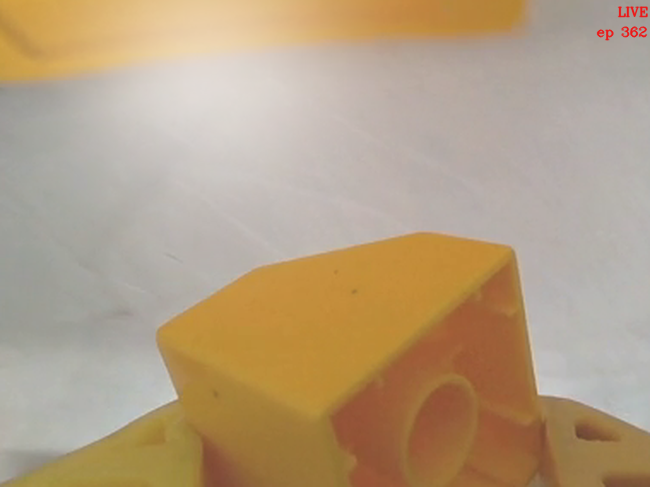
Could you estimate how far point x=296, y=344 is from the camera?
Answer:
~7.5 centimetres.
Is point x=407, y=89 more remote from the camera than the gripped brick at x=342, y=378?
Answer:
Yes.
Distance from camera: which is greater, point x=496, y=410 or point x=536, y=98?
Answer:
Point x=536, y=98.
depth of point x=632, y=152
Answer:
~15.3 centimetres.
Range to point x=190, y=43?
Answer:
~13.8 centimetres.
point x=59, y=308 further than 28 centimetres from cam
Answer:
No.
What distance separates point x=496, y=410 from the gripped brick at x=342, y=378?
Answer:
~2.7 centimetres.
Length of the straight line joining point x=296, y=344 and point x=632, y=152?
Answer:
~11.4 centimetres.
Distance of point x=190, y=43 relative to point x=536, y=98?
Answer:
~8.0 centimetres.
